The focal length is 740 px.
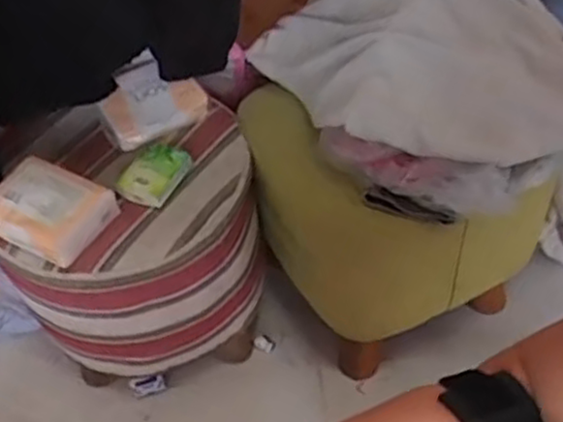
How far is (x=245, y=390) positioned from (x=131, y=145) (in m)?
0.340

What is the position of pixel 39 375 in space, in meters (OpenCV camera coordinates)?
(-0.315, 0.214, 0.962)

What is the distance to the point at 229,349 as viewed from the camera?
975 millimetres

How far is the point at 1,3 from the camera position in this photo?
695 millimetres

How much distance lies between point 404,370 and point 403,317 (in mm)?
150

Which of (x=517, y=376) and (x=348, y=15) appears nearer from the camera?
(x=517, y=376)

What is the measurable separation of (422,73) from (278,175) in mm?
203

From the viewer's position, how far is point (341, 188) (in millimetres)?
756

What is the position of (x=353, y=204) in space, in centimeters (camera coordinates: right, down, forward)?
(7.2, -0.6, 74.4)

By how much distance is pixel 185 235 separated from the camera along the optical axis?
765mm

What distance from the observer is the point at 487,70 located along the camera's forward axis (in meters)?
0.665

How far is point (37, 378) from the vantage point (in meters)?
0.960

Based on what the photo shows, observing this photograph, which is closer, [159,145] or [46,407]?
[159,145]

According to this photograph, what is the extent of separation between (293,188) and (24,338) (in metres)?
0.449

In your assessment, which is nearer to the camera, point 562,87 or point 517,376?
point 517,376

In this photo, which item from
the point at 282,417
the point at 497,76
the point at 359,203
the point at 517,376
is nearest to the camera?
the point at 517,376

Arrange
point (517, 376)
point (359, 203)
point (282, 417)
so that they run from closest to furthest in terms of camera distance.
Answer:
point (517, 376) < point (359, 203) < point (282, 417)

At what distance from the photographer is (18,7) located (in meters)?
0.706

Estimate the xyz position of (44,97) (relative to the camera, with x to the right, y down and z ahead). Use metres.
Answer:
(-0.237, -0.113, 0.755)

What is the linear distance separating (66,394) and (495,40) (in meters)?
0.671

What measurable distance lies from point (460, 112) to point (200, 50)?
0.300 m

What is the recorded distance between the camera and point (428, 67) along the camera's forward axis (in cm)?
68.4

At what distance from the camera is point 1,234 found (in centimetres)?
76.2
